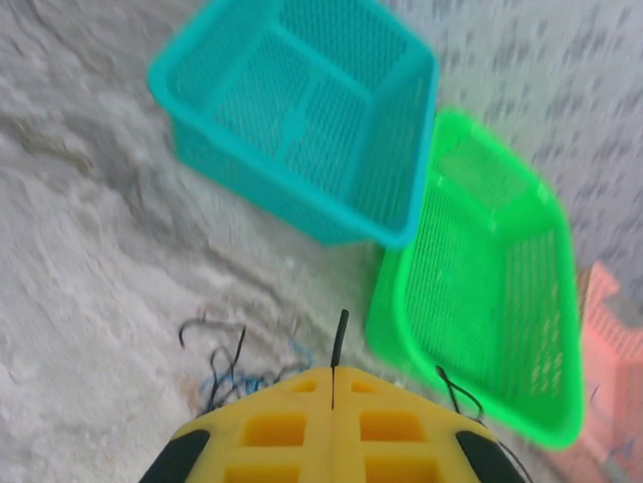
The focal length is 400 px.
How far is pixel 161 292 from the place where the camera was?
0.333 metres

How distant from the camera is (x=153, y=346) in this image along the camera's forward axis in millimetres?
314

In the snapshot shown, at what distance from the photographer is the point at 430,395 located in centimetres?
44.0

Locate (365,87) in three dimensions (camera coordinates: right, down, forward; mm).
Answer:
(58, -230, 585)

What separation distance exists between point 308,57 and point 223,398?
0.457m

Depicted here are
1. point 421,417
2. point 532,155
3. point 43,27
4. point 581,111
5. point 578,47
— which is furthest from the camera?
point 532,155

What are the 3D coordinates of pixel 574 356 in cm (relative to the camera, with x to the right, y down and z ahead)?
(28.2, 13.0, 44.3)

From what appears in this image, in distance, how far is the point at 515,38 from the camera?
1.696 ft

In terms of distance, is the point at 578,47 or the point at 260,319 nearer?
the point at 260,319

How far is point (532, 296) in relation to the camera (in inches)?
20.59

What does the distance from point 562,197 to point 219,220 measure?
2.009 ft

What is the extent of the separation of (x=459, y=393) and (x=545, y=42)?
0.461 metres

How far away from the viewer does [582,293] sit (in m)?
0.563

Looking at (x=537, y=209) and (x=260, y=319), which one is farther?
(x=537, y=209)

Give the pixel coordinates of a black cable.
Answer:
[340,334]

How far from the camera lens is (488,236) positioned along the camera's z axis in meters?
0.612

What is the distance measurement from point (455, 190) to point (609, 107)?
238mm

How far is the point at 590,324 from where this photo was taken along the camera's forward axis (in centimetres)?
65.7
